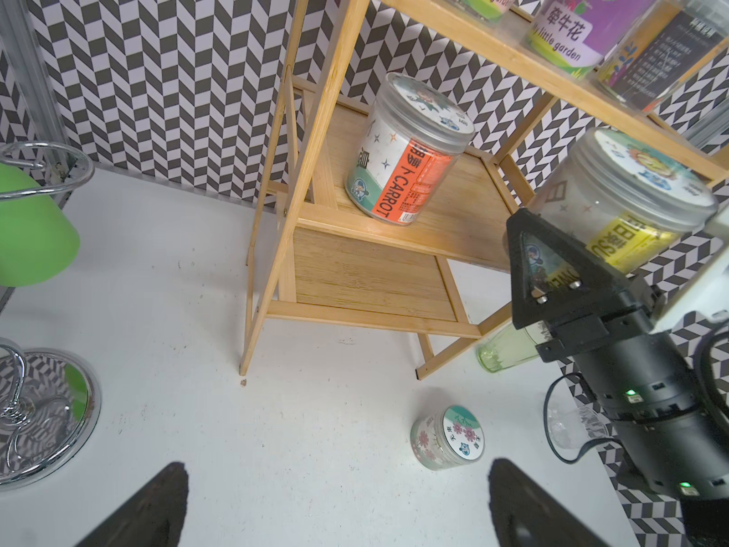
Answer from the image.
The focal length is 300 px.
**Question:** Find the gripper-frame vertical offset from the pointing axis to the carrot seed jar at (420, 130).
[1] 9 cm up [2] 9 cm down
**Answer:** 1

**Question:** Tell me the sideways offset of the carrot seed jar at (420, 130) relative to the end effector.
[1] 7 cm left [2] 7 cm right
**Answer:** 2

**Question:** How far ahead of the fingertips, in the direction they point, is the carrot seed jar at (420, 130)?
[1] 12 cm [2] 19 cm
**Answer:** 2

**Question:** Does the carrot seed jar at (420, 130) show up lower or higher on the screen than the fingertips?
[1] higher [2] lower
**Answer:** 1

